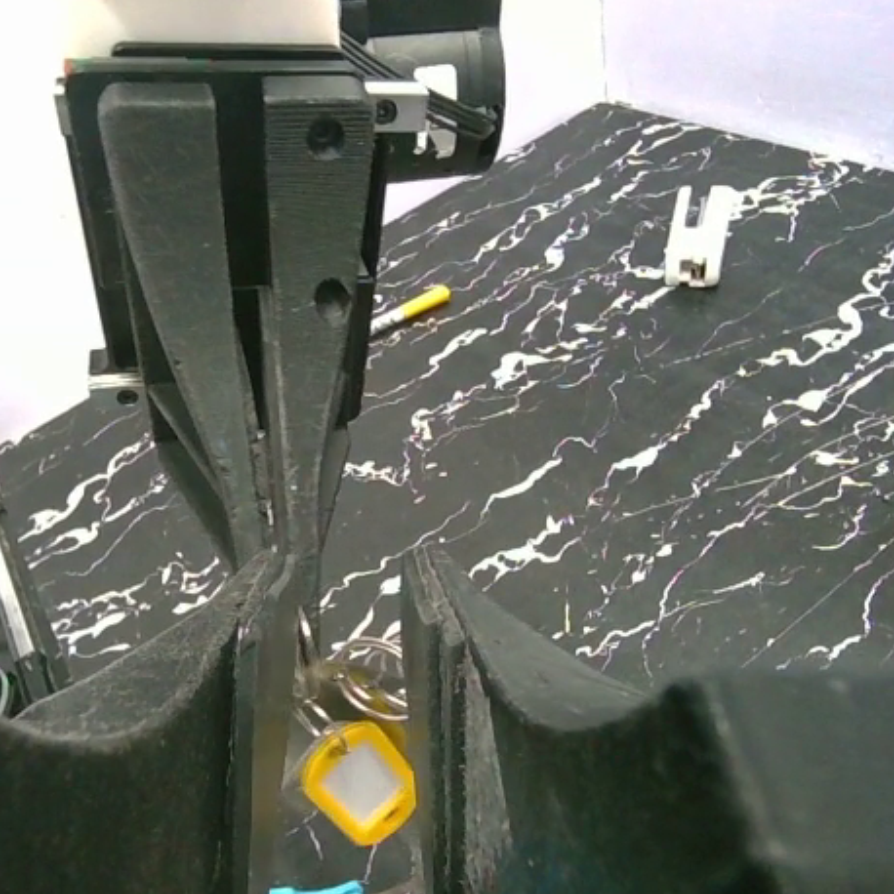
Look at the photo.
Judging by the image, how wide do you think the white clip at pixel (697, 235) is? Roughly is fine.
4 centimetres
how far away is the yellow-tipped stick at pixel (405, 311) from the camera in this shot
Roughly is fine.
61 centimetres
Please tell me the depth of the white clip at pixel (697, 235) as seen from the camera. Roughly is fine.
55 centimetres
